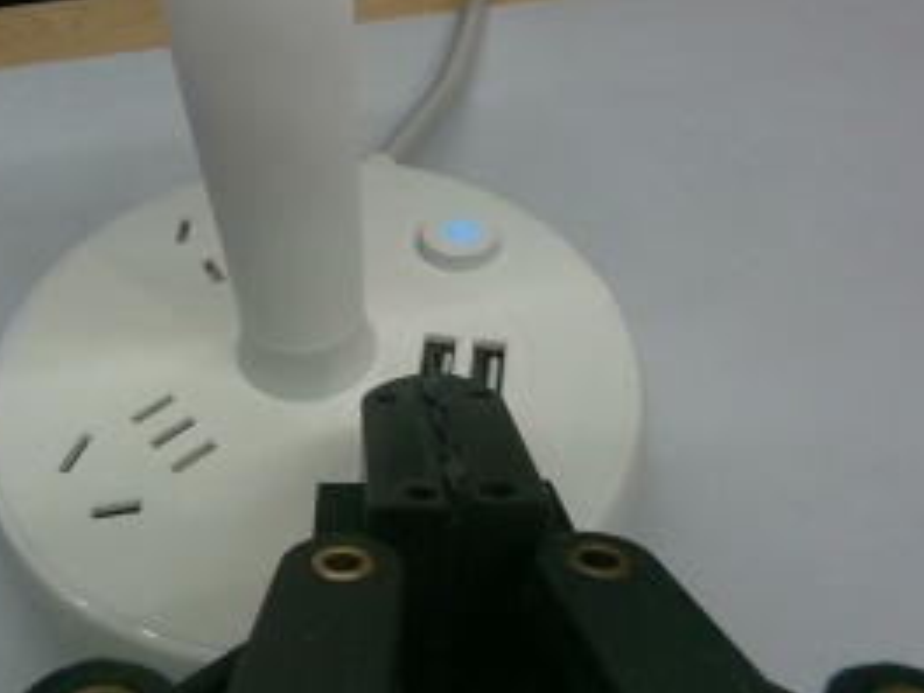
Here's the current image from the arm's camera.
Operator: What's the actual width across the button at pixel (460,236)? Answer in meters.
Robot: 0.016 m
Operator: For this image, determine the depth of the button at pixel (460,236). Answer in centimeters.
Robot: 15.1 cm
